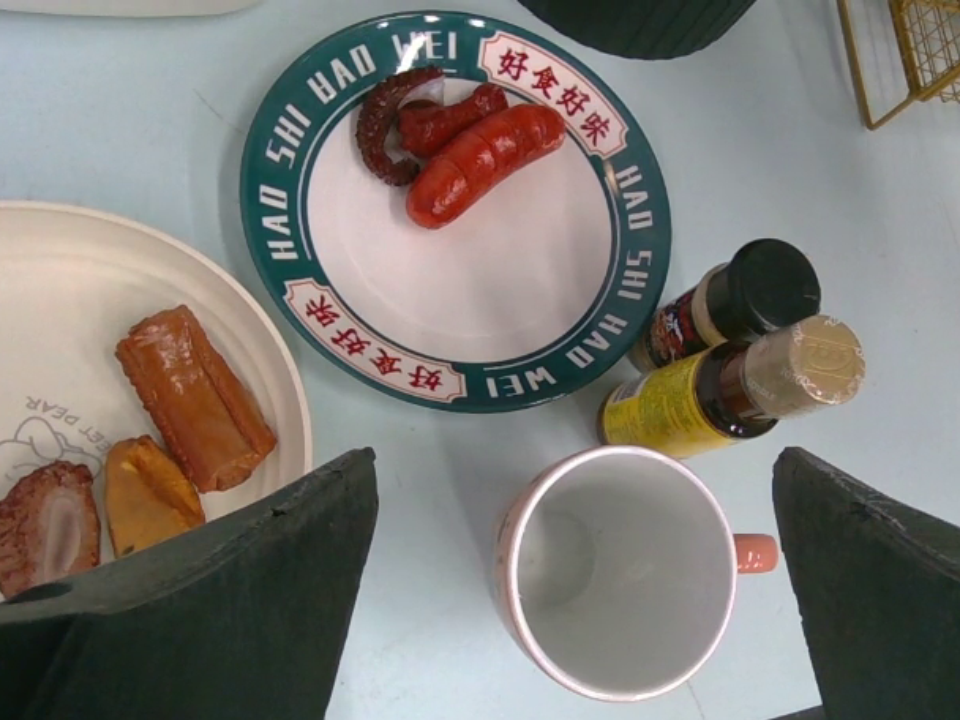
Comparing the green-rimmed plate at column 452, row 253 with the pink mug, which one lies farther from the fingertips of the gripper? green-rimmed plate
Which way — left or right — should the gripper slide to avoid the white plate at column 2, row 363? right
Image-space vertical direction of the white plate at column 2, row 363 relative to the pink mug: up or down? up
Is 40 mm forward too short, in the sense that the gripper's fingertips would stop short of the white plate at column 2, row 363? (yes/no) Yes
